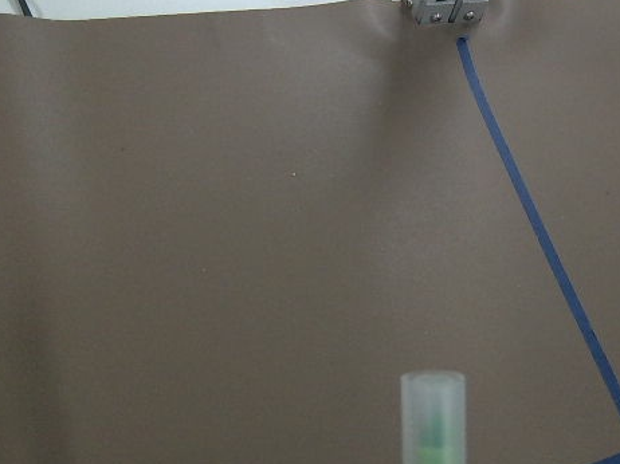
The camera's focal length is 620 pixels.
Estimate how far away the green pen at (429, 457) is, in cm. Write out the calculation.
Actual span ≈ 1.6 cm
Edges: (401, 458), (466, 457)
Span in the image = √((466 − 401)² + (458 − 457)²) = 65 px
Distance from the camera = focal length × actual span / span in the image = 620 × 1.6 / 65 = 15.3 cm
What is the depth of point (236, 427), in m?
0.36
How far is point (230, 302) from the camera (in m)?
0.39
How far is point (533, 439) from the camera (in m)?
0.40
